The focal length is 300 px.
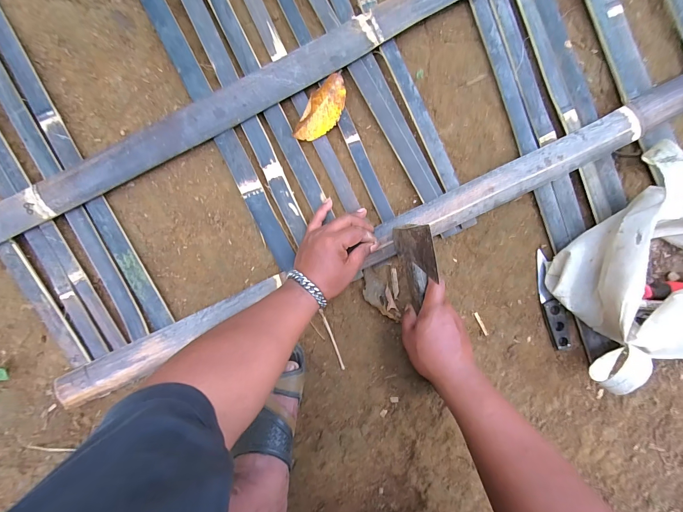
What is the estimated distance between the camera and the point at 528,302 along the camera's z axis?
18.50 inches

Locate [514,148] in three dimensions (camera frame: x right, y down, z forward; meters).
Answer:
(0.263, -0.162, 0.461)

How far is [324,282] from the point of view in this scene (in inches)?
15.47

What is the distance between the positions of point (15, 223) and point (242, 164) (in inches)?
13.63

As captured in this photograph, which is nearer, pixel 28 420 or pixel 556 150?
pixel 556 150

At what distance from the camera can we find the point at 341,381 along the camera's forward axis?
488 mm

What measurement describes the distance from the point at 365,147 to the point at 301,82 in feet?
0.419

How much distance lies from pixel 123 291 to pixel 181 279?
0.298 feet

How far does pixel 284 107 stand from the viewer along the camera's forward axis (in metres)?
0.460

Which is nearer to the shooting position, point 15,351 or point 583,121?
point 583,121

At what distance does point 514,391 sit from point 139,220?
2.104 ft

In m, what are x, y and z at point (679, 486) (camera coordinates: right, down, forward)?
(0.520, 0.355, 0.468)

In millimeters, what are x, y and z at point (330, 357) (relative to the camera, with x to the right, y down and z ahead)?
(-17, 163, 488)

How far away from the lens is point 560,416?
0.474 m

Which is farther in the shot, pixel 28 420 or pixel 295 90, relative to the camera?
pixel 28 420

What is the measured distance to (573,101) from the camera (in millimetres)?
443

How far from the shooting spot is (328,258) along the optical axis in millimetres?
388

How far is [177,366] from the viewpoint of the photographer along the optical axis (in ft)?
0.802

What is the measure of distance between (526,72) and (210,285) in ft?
1.893

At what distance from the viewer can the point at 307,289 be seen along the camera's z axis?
0.389 metres

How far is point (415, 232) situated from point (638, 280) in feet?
0.962
